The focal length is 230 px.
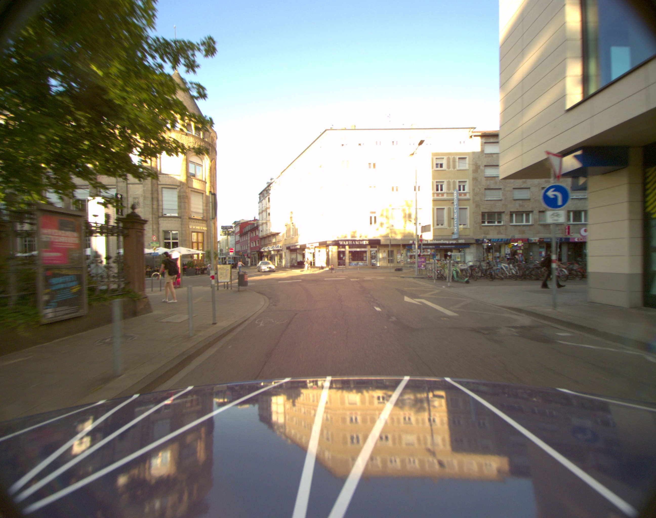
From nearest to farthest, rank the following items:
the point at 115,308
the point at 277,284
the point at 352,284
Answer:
the point at 115,308 → the point at 352,284 → the point at 277,284

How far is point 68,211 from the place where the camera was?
5.18m

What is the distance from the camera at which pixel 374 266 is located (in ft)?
94.8

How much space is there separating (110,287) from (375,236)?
86.1ft

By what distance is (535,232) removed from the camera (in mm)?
28783

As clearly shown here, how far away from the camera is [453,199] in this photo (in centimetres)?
2871

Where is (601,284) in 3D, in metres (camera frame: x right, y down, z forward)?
(6.95, 0.59, 5.88)

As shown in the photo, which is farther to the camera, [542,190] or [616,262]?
[542,190]

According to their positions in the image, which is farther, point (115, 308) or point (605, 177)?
point (605, 177)

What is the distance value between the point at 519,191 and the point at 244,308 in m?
35.6

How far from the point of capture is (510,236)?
28.8 metres

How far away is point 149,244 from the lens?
28.5m

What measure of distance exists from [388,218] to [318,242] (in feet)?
31.2

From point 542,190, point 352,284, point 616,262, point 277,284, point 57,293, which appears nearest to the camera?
point 57,293

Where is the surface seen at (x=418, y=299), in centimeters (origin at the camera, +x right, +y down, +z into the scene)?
(336, 140, 862)

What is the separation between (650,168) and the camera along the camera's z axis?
5235 millimetres

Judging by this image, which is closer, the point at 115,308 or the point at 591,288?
the point at 115,308

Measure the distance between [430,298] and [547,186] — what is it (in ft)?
107

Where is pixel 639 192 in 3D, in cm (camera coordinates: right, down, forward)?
(720, -160, 535)

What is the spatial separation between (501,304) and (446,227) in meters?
24.0

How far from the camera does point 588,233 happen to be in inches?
240

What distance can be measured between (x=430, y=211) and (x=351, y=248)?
11.7 metres

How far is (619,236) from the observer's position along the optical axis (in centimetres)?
553
